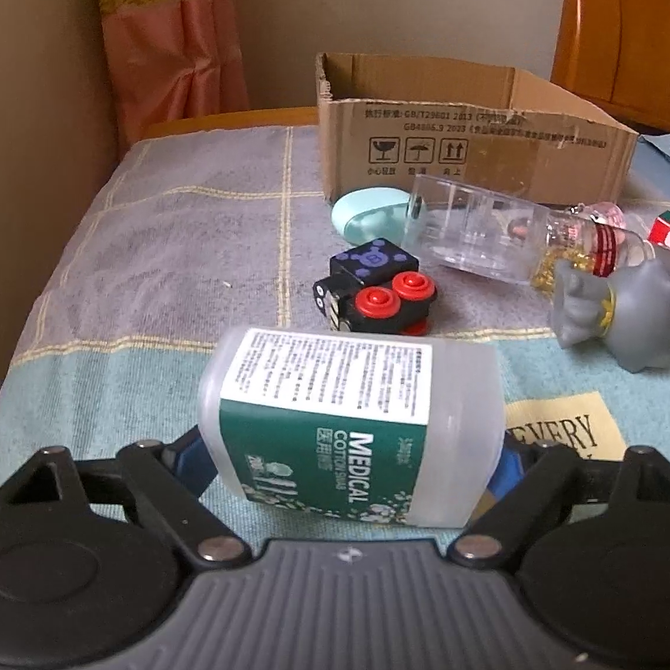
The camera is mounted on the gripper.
Considering only the image's vertical axis, the way the cardboard box at [395, 119] lies from the green label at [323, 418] is up.
In this shot, the vertical image direction of the green label with respect to the mint round toy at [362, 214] is down.
toward the green label, the camera-relative depth direction for the mint round toy: closer
toward the cardboard box at [395, 119], the camera-relative depth direction for the green label: farther
